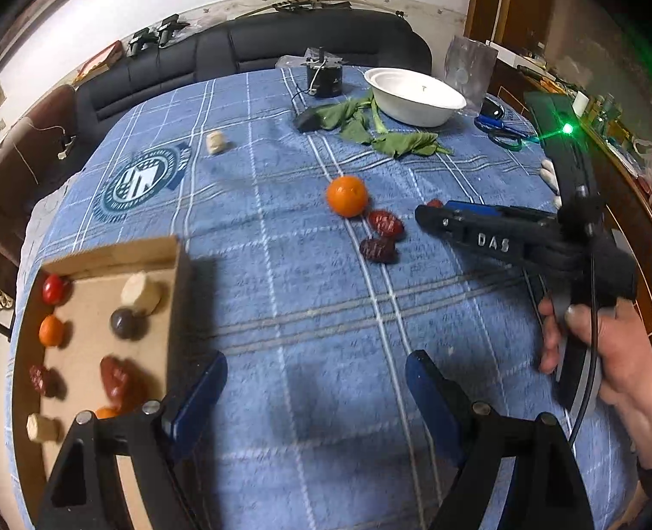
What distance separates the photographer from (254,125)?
12.06 inches

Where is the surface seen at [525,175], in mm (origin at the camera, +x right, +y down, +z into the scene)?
(279, -129, 275)

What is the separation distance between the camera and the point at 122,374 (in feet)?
0.396

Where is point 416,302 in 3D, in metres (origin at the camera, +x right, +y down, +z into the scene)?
(0.067, 0.027, 0.184)

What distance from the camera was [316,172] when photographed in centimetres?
25.2

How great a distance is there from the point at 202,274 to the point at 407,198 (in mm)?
193

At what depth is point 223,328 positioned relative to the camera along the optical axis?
0.170 meters

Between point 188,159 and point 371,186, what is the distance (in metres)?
0.216

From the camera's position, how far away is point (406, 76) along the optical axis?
0.328m

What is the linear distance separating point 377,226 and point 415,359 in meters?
0.124

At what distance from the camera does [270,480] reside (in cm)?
11.8

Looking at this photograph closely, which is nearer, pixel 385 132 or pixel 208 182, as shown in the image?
pixel 208 182

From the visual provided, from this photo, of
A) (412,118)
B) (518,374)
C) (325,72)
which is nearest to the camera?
(518,374)

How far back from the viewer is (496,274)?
0.198 meters

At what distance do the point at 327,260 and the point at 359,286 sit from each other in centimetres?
3.2

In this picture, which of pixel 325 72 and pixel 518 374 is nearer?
pixel 518 374

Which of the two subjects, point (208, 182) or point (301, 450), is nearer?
point (301, 450)

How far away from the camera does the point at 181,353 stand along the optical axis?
14.8 cm

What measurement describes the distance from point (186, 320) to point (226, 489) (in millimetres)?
120

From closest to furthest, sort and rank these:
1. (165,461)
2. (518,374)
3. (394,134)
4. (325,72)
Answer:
(165,461) < (518,374) < (394,134) < (325,72)

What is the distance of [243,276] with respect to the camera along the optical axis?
0.627ft

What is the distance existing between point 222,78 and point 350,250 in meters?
0.486

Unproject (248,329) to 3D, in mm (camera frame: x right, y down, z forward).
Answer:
(-53, 44, 170)
